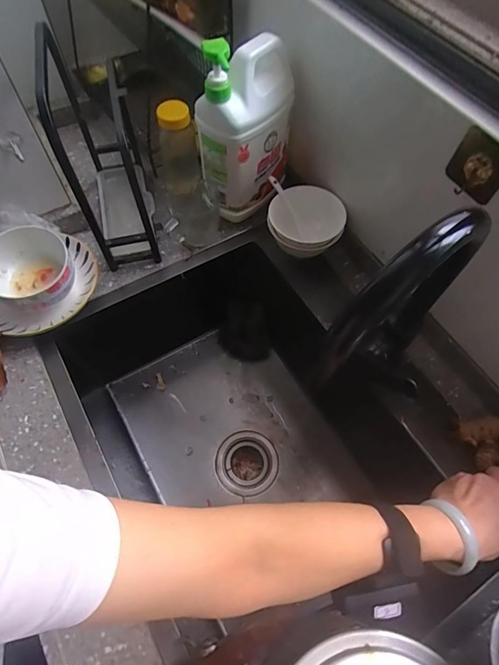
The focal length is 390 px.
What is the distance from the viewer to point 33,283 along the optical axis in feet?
1.824

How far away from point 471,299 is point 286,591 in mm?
377

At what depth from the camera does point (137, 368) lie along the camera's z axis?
76.0 cm

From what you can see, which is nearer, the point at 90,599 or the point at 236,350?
the point at 90,599

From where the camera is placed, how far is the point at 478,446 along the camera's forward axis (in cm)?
49.3

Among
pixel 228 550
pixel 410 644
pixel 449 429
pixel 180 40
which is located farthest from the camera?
pixel 180 40

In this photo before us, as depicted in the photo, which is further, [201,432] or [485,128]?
[201,432]

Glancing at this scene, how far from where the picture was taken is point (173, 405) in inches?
29.09

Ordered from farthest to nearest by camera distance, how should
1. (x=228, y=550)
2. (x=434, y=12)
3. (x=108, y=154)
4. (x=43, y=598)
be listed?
(x=108, y=154) > (x=434, y=12) > (x=228, y=550) > (x=43, y=598)

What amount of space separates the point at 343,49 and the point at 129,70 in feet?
1.524

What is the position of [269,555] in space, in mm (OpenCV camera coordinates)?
(14, 154, 268)

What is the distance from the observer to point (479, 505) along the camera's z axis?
371mm

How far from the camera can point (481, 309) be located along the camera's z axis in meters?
0.466

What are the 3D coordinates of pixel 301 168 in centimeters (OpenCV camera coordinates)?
(8.8, -27.8, 65.8)

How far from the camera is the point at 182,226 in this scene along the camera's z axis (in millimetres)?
618

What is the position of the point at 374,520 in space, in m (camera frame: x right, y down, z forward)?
(0.102, 0.153, 0.318)

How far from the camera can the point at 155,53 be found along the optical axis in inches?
25.01

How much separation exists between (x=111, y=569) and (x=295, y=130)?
62.2 cm

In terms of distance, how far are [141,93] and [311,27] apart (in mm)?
400

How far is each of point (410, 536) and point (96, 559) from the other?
25.0 cm

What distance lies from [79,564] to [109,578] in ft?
0.058

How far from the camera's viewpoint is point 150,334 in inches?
27.98

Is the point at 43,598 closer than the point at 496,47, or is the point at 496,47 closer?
the point at 43,598
